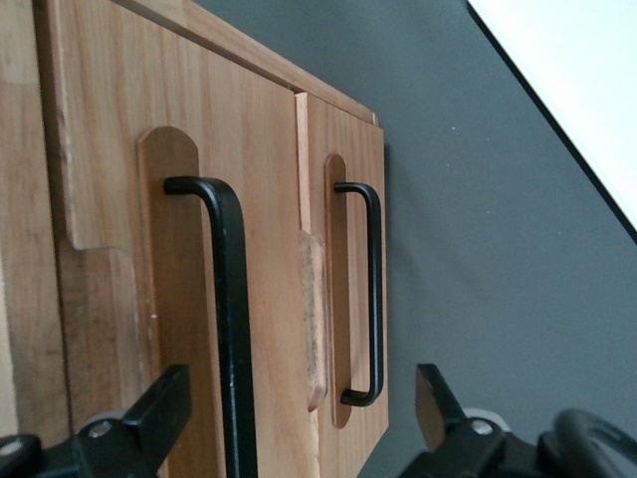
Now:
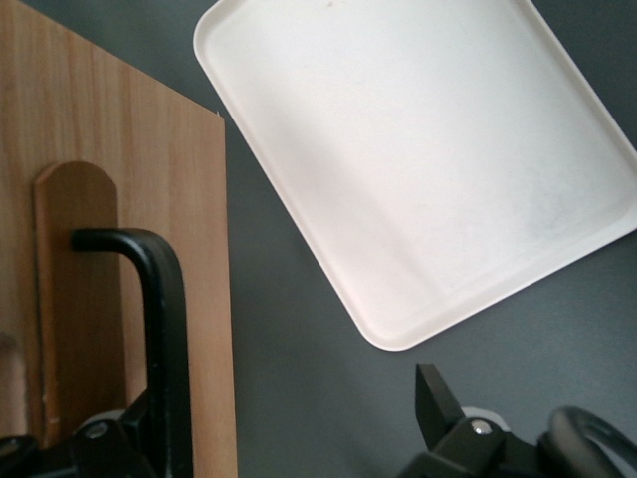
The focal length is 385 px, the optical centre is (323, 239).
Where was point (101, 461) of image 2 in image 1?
on the gripper
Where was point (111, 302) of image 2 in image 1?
moved
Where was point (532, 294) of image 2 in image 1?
out of view
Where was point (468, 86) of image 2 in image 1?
out of view
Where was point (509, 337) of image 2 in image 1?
out of view
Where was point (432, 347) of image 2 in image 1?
out of view
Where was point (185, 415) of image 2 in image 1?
on the gripper
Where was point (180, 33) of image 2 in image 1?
out of view
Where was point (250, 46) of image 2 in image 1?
out of view
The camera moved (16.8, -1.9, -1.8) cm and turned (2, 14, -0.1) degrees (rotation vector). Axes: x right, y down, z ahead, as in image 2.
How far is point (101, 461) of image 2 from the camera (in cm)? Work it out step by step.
In image 1: it moves with the camera, so can't triangulate
Depth ~ 8.2 cm
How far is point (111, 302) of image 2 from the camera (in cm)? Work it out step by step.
In image 1: it moved, so can't triangulate
Depth ~ 14.2 cm
